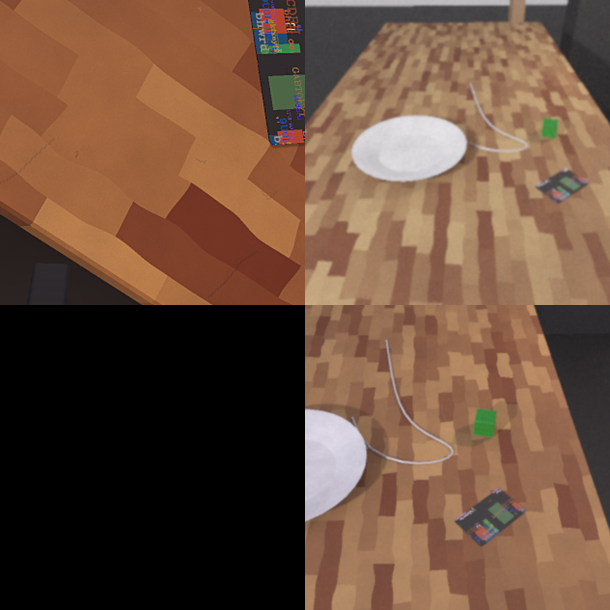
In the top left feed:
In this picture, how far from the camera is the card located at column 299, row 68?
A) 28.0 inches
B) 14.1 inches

B) 14.1 inches

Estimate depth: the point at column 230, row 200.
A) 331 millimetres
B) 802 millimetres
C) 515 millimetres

A) 331 millimetres

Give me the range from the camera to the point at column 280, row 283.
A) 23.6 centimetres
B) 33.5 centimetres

B) 33.5 centimetres

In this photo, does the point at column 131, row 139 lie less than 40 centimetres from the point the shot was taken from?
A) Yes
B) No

A) Yes

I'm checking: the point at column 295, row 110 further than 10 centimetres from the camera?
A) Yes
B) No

A) Yes

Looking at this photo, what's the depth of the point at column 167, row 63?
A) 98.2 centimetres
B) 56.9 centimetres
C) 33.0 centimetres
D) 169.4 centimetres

C) 33.0 centimetres

